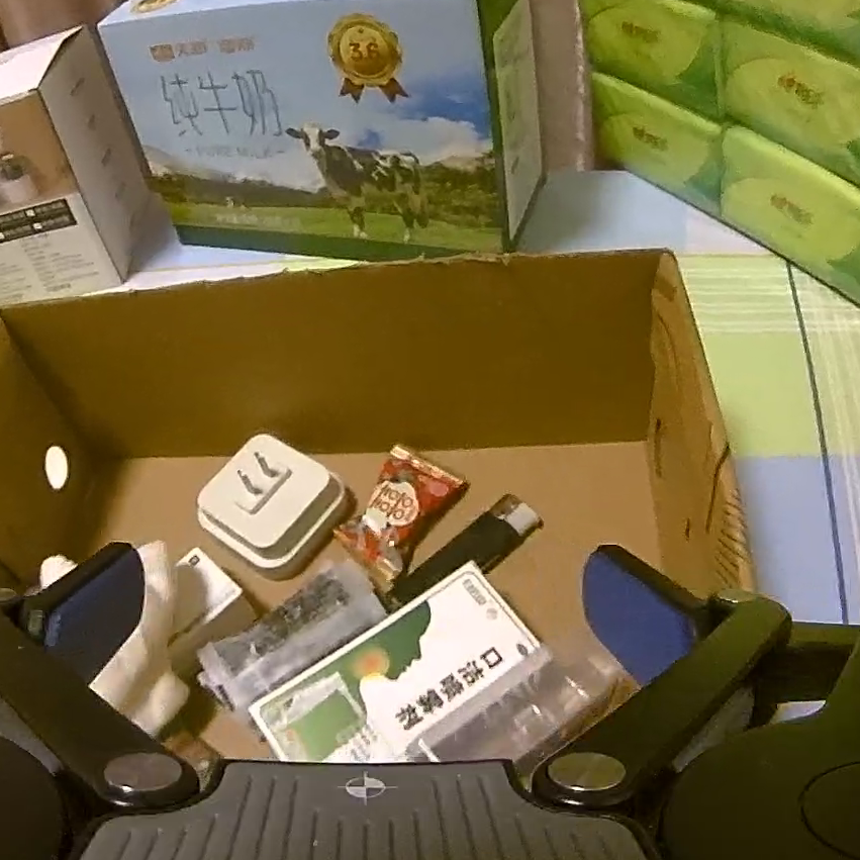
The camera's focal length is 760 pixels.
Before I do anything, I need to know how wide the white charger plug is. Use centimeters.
6.5 cm.

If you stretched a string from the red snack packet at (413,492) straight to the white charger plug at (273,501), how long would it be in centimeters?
7.0 cm.

